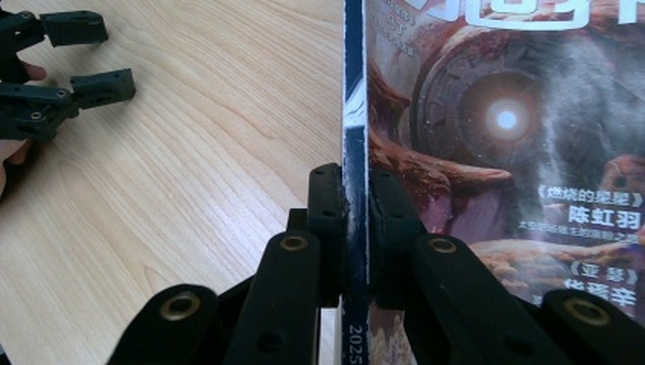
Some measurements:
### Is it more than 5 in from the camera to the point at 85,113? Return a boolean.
true

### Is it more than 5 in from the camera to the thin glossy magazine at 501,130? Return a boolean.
true

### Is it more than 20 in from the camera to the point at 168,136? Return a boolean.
false

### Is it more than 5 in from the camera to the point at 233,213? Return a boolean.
true

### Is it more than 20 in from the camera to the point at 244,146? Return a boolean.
false

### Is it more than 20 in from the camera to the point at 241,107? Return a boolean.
false

